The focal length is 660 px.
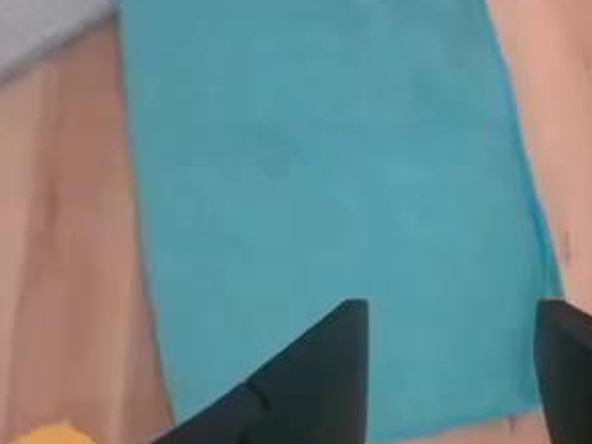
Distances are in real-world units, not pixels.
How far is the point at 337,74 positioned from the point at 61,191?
143 millimetres

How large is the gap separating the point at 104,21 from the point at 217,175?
0.311 ft

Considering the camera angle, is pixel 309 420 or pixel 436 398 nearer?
pixel 309 420

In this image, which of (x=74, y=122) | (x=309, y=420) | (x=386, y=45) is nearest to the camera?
(x=309, y=420)

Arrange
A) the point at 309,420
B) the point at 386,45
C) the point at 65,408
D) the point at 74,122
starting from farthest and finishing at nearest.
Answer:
1. the point at 386,45
2. the point at 74,122
3. the point at 65,408
4. the point at 309,420

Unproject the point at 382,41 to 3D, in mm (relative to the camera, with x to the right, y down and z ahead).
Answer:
(47, -97, 348)

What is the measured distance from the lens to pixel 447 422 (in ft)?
0.988

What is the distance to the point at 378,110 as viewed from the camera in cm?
33.6

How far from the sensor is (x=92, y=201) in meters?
0.307

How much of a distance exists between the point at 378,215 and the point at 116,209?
12.1 centimetres

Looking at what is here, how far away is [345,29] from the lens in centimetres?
34.6

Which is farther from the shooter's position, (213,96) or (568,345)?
(213,96)

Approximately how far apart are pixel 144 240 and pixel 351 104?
121mm

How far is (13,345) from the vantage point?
0.942 ft

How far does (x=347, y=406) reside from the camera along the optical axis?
0.269 feet

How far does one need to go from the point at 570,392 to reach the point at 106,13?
0.996ft

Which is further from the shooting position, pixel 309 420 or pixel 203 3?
pixel 203 3

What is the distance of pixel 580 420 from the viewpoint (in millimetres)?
82

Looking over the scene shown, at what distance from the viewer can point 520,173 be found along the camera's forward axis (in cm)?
34.0

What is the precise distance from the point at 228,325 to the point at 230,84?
11.7 centimetres

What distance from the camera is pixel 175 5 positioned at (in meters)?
0.336

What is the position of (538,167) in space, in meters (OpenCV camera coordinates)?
(0.132, -0.030, 0.344)

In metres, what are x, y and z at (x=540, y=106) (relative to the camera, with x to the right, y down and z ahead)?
(0.138, -0.065, 0.354)
